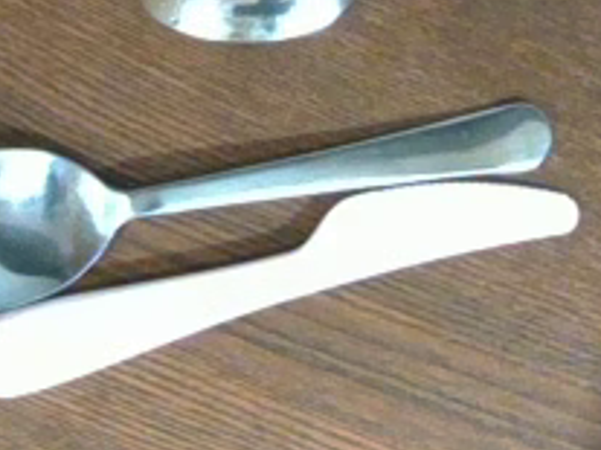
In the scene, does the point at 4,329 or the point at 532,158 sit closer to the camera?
the point at 4,329

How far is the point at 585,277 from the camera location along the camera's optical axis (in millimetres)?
285

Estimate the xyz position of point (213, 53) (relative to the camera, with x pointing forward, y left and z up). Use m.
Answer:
(0.267, 0.025, 0.049)

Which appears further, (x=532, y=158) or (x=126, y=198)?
(x=532, y=158)

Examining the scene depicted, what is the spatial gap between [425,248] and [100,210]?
0.302 ft

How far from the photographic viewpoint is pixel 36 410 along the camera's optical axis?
0.835 feet

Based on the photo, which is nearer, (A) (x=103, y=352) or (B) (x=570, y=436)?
(A) (x=103, y=352)

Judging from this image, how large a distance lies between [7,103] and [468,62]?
134mm

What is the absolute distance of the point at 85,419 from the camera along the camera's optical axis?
0.26 m

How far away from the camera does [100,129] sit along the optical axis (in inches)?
10.23

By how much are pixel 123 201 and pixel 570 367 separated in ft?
0.45

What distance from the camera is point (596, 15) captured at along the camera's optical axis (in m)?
0.29

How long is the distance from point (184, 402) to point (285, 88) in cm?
9.2

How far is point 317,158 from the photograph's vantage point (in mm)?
270

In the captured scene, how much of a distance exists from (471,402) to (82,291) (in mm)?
113

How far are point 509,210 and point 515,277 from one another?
0.02 m

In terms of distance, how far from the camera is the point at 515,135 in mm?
282

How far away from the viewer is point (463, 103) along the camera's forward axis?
11.05 inches

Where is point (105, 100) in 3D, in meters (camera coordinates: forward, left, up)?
(0.260, 0.055, 0.035)

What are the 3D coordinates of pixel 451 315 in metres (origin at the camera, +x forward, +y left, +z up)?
(0.277, -0.042, -0.025)

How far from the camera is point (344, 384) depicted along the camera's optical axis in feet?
0.89
